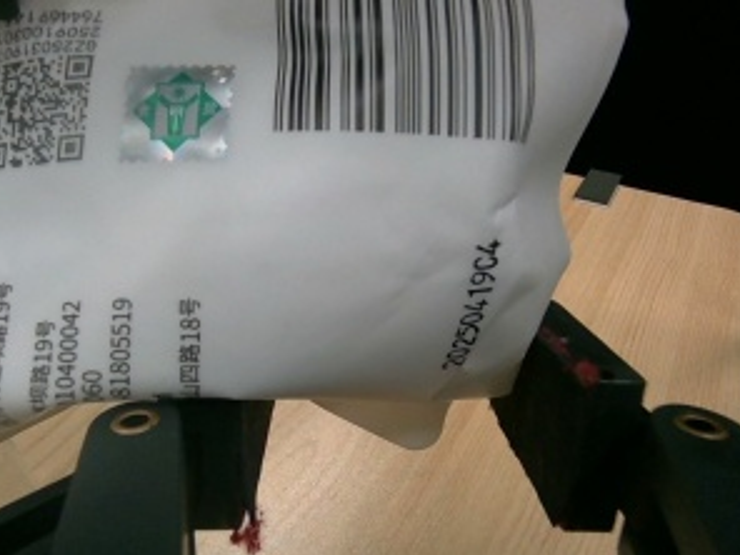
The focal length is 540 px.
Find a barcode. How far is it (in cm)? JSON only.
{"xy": [393, 66], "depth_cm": 5.8}
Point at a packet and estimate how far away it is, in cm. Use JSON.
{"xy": [181, 198], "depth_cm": 5.9}
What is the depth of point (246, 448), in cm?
6.8
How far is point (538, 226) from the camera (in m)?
0.06
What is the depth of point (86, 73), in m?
0.06
